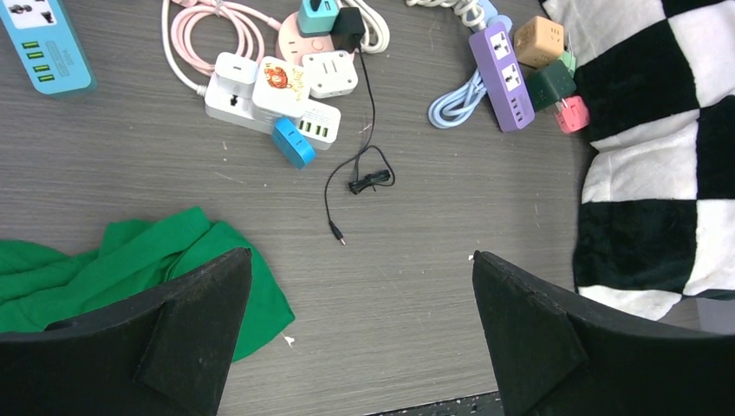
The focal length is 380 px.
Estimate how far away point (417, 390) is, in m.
0.493
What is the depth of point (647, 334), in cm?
6.3
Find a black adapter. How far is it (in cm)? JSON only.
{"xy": [347, 29], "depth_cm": 45.1}
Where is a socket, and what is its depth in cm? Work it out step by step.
Pixel: (501, 75)
Edges: (484, 28), (521, 128)
Apparent span = sqrt((521 - 484)**2 + (128 - 28)**2) = 107 px
Real span ~ 15.8 cm
Distance = focal length * real span / apparent span = 380 * 15.8 / 107 = 56.1 cm
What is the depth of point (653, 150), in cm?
56.2
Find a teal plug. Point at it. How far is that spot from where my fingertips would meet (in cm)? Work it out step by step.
Where the fingertips would meet: at (361, 255), depth ~ 14.9 cm
Teal plug: at (320, 21), depth ~ 45.1 cm
Ahead = object depth - fingertip depth = 45.1 - 14.9 = 30.2 cm
Right of the fingertips ~ -5.4 cm
Down from the fingertips ~ -24.7 cm
Distance = sqrt(ahead**2 + right**2 + down**2) = sqrt(30.2**2 + (-5.4)**2 + (-24.7)**2) = 39.4 cm
